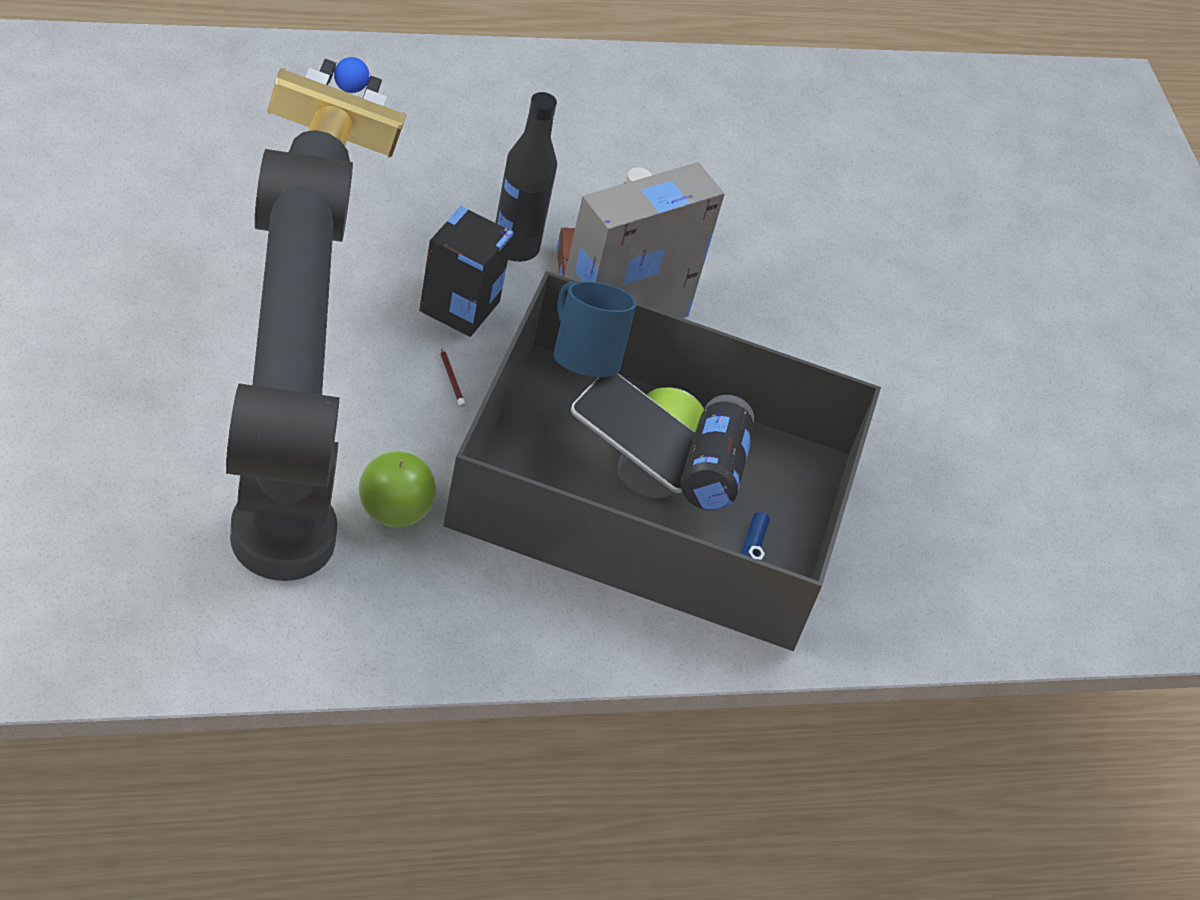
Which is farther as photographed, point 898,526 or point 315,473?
point 898,526

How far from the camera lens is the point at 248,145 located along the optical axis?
2.504 metres

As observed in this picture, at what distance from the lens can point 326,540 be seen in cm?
209.6

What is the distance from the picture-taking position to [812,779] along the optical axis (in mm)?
2850

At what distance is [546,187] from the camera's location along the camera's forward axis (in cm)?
237.1

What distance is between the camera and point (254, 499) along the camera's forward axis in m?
2.012

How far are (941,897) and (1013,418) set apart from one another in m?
0.734

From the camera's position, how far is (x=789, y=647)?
2.148 m

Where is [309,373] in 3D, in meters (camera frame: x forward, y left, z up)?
(1.857, 0.268, 0.071)

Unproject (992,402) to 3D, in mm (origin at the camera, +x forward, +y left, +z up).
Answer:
(2439, -475, 58)

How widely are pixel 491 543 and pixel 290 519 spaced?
235 mm

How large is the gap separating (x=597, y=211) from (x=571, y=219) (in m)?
0.288

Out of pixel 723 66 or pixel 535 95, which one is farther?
pixel 723 66

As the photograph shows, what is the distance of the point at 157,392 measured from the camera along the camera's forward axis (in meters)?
2.228

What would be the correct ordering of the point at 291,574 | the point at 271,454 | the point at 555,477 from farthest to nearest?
the point at 555,477
the point at 291,574
the point at 271,454

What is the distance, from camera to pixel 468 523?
2.161 metres

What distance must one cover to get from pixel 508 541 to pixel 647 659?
0.649ft
